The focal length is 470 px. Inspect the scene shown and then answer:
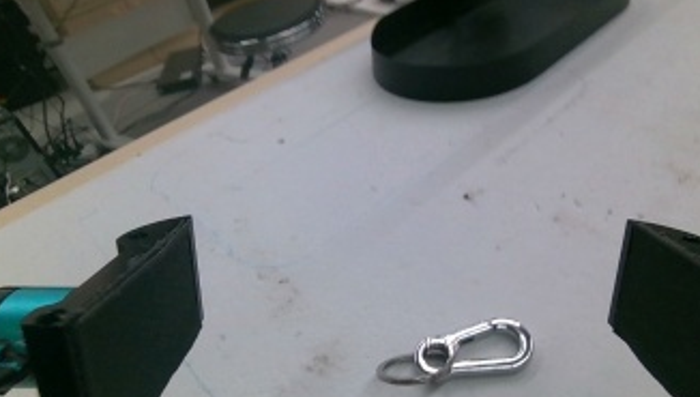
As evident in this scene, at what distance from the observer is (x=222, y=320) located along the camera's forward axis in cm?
23.2

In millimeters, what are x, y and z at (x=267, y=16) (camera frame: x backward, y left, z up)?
(-1247, 217, 480)

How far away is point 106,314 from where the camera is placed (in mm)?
62

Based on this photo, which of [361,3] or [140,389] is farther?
[361,3]

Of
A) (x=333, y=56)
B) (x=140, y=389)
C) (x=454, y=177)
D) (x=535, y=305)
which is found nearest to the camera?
(x=140, y=389)

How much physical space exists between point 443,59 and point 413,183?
0.17 m

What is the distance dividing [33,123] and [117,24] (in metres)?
0.84

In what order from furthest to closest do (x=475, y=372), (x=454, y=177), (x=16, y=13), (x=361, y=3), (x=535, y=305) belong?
(x=361, y=3)
(x=16, y=13)
(x=454, y=177)
(x=535, y=305)
(x=475, y=372)

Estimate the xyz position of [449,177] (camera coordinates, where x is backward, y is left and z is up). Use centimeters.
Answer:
(-28.7, -6.1, 1.3)

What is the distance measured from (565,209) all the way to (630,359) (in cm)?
9.1

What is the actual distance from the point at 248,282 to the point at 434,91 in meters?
0.20

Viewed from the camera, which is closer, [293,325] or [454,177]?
[293,325]

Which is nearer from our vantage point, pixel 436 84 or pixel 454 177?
pixel 454 177

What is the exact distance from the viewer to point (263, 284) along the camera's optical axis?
0.810ft

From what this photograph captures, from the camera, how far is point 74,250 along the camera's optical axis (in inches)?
11.87

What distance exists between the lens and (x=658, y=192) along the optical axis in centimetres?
24.4

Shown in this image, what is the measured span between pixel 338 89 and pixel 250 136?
0.09 metres

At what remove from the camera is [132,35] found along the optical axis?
1.73 meters

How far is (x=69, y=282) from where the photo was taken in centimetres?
27.8

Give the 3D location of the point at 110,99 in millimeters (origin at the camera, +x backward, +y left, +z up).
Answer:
(-2212, 1121, 462)

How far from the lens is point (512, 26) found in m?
0.45

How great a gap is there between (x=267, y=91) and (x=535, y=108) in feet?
0.77

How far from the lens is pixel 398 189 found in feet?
0.94
